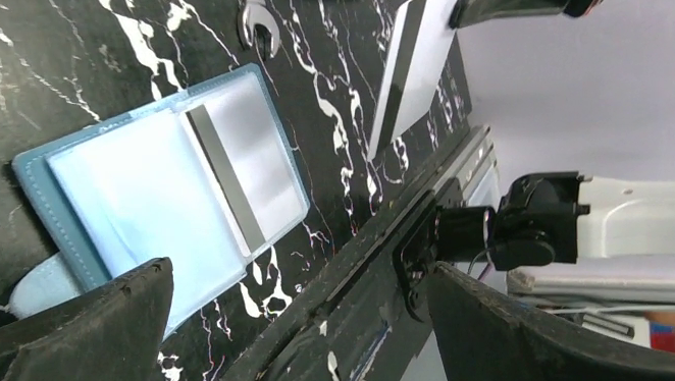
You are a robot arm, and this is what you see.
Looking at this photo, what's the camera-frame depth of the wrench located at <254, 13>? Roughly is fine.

Roughly 29 centimeters from the viewpoint.

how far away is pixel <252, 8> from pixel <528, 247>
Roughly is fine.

Best guess: 31 centimeters.

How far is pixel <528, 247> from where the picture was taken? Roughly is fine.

Roughly 42 centimeters from the viewpoint.

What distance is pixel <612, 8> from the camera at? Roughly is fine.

Depth: 59 centimeters.

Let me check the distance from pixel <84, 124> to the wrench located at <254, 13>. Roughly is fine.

It's about 14 centimeters.

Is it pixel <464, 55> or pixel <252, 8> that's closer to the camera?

Pixel <252, 8> is closer to the camera.

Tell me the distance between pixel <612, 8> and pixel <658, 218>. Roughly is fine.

approx 34 centimeters

